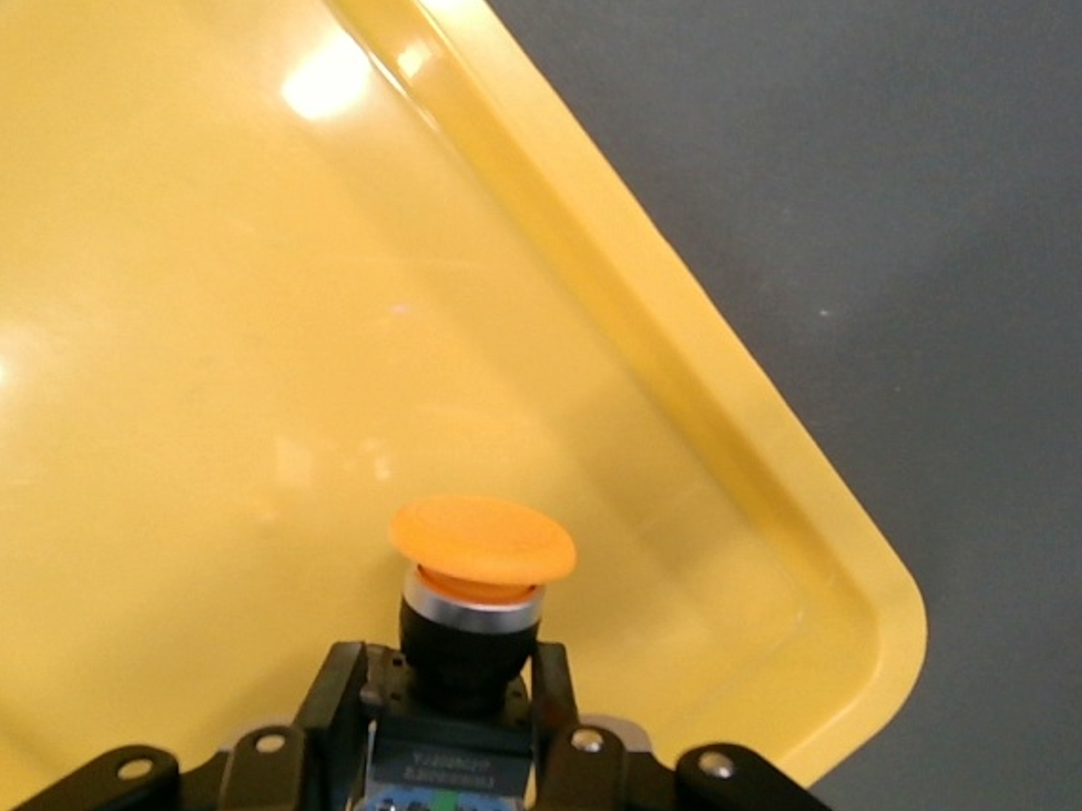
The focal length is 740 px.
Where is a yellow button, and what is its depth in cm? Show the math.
Position in the image: (467, 538)
Endpoints: (392, 533), (574, 550)
Size in pixels = sqrt((574 - 392)**2 + (550 - 533)**2) = 183 px
True size ~ 3.7 cm
Depth = focal length * true size / size in pixels = 740 * 3.7 / 183 = 15.0 cm
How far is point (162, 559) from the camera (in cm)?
21.6
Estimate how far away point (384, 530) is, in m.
0.220
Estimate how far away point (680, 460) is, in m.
0.225
